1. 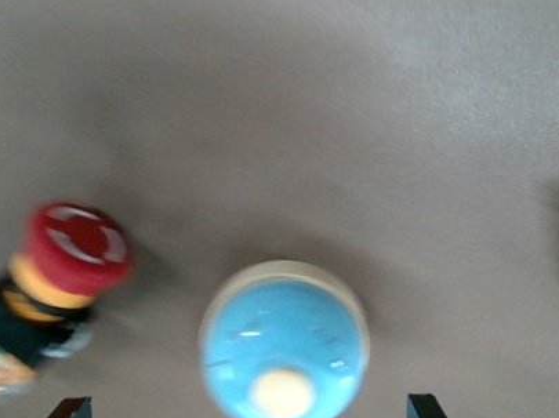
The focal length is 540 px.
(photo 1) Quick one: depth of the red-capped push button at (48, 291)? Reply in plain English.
About 0.183 meters.
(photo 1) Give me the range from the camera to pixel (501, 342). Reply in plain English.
It's roughly 0.209 meters from the lens.
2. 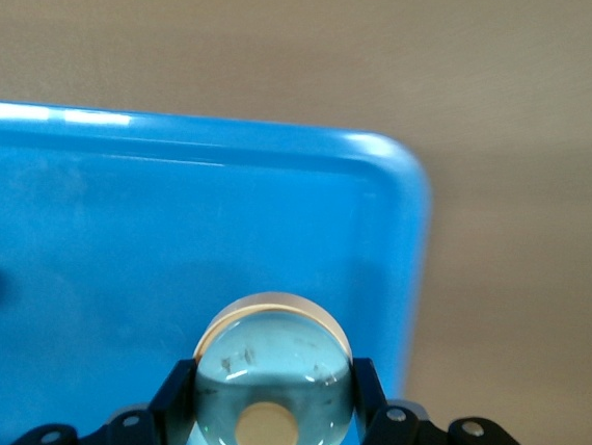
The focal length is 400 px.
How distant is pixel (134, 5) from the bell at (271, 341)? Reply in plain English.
My estimate is 0.191 meters.
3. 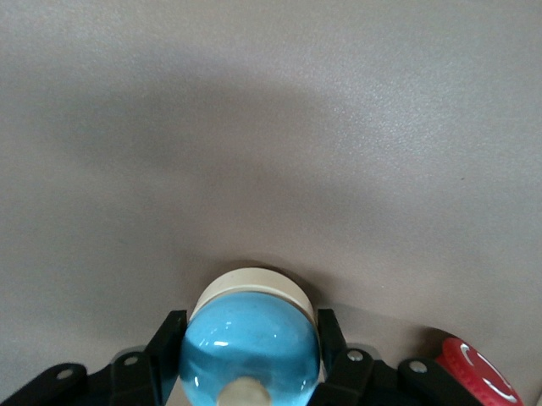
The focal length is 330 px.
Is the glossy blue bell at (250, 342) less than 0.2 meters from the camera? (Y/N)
Y
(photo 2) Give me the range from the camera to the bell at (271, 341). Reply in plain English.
Maybe 0.133 meters.
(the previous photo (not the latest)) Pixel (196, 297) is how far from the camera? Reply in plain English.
About 0.244 meters from the camera.
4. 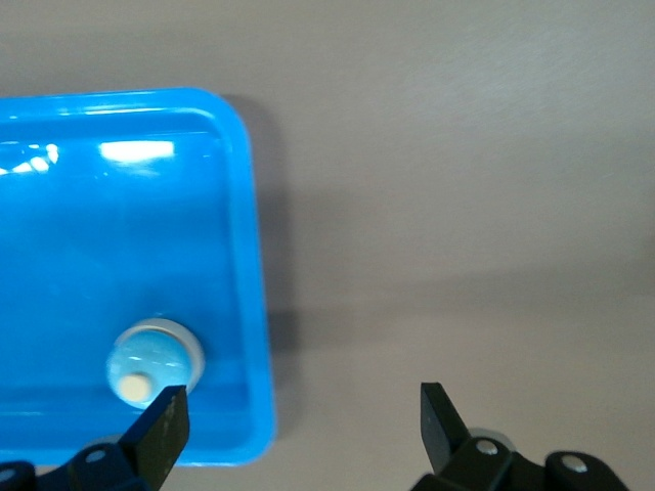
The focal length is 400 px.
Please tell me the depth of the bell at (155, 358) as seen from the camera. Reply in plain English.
Depth: 0.268 meters.
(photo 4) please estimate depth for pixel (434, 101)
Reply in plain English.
Looks like 0.252 meters.
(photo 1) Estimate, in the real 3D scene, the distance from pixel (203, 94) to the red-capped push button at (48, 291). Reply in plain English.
The distance is about 0.087 meters.
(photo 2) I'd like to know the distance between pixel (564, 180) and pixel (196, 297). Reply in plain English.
approx 0.229 meters
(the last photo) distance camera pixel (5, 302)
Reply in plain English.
Somewhere near 0.298 meters.
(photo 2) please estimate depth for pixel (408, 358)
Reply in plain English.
About 0.255 meters from the camera.
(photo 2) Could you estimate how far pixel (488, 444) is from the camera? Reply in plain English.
0.096 meters, roughly.
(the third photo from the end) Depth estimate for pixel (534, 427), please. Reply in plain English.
I'd say 0.266 meters.
